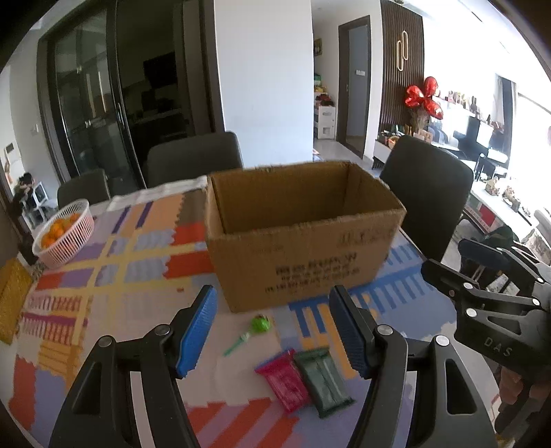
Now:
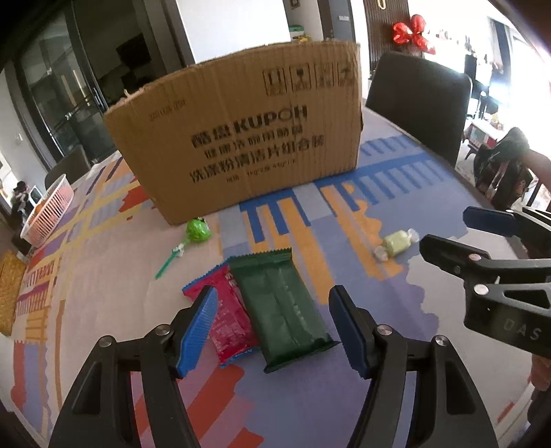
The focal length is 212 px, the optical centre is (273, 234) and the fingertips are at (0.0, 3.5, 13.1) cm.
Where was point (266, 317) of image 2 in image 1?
[319, 389]
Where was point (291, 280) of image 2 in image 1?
[331, 367]
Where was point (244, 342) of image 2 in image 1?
[303, 402]
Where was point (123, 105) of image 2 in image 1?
[233, 239]
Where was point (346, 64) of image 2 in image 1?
[392, 226]
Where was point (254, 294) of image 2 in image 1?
[312, 375]
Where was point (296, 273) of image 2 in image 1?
[333, 362]
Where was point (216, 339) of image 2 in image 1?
[285, 401]
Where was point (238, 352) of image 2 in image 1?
[298, 408]
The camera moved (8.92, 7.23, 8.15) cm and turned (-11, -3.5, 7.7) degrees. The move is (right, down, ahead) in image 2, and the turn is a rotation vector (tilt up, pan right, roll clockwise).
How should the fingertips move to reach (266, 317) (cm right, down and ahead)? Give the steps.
Same point in image 1: (319, 389)
Lens distortion: too large to triangulate
Depth by eye ≈ 13.0 cm
Right of the camera ≈ -0.5 cm
Down from the camera ≈ 5.4 cm
From the fingertips = (right, down, depth) - fingertips = (-0.5, 5.4, 13.0) - (0.0, 3.5, 13.1) = (-0.5, 1.9, -0.1) cm
Between the fingers? no
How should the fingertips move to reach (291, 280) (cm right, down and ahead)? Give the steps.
Same point in image 1: (331, 367)
Lens distortion: too large to triangulate
Depth by eye ≈ 15.5 cm
Right of the camera = (x - centre x) * depth / focal length = (291 - 273) * 15.5 / 212 = 1.3 cm
Down from the camera = (y - centre y) * depth / focal length = (280 - 234) * 15.5 / 212 = 3.4 cm
From the fingertips = (right, down, depth) - fingertips = (1.3, 3.4, 15.5) - (0.0, 3.5, 13.1) = (1.3, -0.1, 2.4) cm
Between the fingers? no
